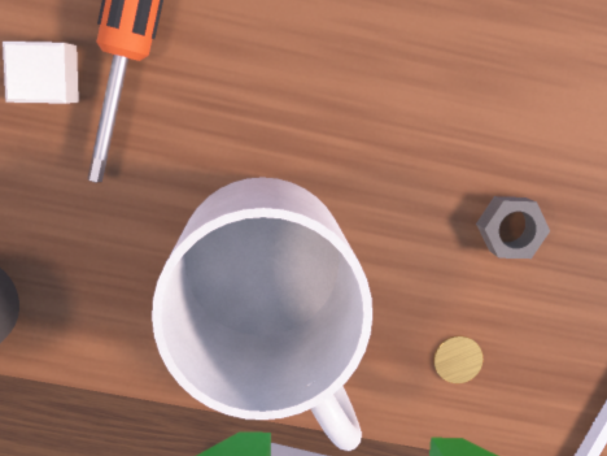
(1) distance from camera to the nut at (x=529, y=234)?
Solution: 33.2 cm
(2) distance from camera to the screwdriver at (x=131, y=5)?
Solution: 29.0 cm
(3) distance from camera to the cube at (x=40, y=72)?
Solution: 29.1 cm
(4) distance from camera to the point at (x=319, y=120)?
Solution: 32.4 cm
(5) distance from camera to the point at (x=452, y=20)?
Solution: 32.0 cm
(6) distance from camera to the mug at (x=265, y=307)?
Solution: 33.5 cm
